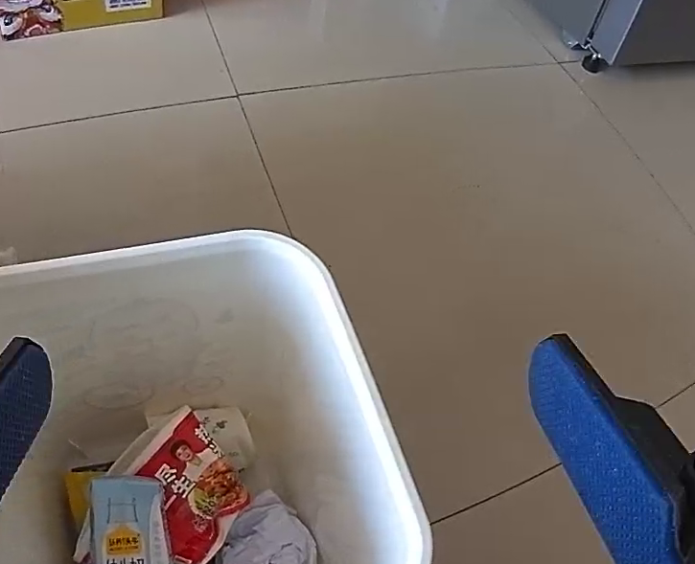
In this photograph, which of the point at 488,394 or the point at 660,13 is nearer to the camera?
the point at 488,394

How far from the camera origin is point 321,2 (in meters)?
0.940

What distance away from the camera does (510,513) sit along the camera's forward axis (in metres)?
0.532

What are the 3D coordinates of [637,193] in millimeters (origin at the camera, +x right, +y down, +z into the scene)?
(443, -117, 815)

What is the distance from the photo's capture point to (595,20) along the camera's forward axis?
913mm

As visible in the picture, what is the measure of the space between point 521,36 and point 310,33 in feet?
1.336

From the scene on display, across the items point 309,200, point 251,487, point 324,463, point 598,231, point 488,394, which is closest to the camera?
point 324,463

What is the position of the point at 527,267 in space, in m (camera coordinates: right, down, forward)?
(0.220, -0.013, 0.701)

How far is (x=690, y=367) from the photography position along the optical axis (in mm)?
659

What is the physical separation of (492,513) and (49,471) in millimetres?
395

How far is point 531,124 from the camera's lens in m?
0.853

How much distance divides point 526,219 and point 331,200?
0.257 meters

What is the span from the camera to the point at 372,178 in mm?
733

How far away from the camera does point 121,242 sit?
61.4cm

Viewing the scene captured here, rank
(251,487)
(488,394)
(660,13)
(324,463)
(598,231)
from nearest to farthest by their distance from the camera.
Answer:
1. (324,463)
2. (251,487)
3. (488,394)
4. (598,231)
5. (660,13)

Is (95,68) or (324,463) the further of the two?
(95,68)

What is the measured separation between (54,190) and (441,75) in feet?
1.963

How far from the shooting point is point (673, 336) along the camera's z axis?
67.9 cm

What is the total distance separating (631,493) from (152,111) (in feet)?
2.494

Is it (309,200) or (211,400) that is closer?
(211,400)

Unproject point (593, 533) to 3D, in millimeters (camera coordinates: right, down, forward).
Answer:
(252, 265, 530)

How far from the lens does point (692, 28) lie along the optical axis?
0.918 m

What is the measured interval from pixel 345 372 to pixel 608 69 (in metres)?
0.955
